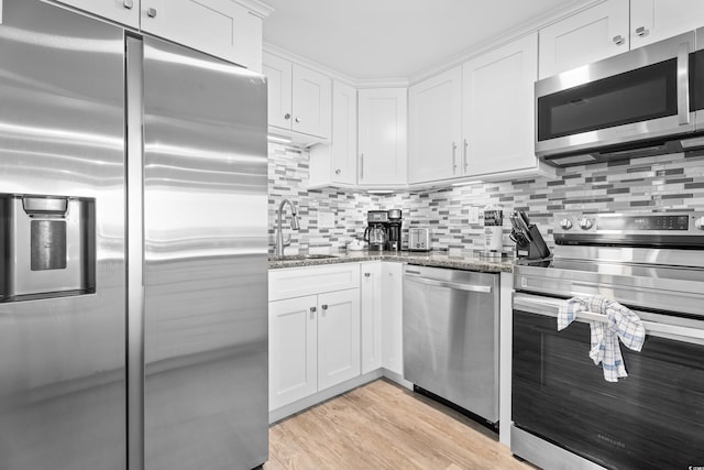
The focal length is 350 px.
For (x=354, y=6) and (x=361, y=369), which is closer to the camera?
(x=354, y=6)

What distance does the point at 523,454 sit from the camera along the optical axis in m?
1.71

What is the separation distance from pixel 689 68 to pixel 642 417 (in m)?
1.47

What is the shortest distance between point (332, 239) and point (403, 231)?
0.67 metres

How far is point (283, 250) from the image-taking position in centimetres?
255

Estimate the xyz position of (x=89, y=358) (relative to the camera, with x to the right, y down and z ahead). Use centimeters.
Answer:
(-90, 42, 121)

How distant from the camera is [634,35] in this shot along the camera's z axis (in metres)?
1.70

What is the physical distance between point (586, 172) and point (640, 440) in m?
1.45

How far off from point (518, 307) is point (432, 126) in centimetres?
150

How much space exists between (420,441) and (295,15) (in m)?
2.43

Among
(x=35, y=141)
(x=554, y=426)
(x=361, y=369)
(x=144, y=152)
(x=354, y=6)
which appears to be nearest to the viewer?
(x=35, y=141)

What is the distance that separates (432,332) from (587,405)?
0.86 metres

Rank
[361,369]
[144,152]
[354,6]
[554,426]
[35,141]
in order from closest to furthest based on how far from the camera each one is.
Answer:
1. [35,141]
2. [144,152]
3. [554,426]
4. [354,6]
5. [361,369]

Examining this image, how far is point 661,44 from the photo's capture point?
1.59 meters

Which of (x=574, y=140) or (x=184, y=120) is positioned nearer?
(x=184, y=120)

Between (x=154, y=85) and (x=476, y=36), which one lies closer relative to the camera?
(x=154, y=85)

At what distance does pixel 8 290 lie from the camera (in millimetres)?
1096

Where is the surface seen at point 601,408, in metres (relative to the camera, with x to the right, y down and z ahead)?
(1.03, 0.72, 1.46)

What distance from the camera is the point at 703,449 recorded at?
1.23 metres

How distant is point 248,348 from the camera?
1.59 metres

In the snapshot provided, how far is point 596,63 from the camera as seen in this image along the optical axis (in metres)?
1.79

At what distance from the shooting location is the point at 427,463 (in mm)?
1701

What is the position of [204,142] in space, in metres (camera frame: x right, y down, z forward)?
(-0.60, -0.38, 1.44)
